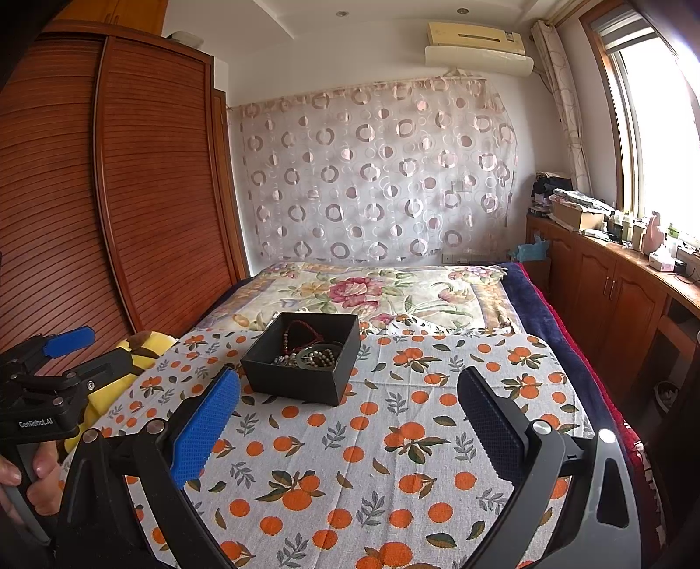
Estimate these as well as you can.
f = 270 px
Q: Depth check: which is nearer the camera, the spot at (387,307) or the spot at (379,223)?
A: spot at (387,307)
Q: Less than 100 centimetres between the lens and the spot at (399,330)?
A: yes
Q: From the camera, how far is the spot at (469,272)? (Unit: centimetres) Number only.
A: 129.5
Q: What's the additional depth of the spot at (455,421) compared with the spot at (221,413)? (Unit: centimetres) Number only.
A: 16.6
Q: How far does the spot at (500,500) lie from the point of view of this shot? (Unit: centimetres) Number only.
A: 15.8
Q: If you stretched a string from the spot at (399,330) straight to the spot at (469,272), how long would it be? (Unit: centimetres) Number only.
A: 79.5
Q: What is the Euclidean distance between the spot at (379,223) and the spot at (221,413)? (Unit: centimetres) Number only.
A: 211.1
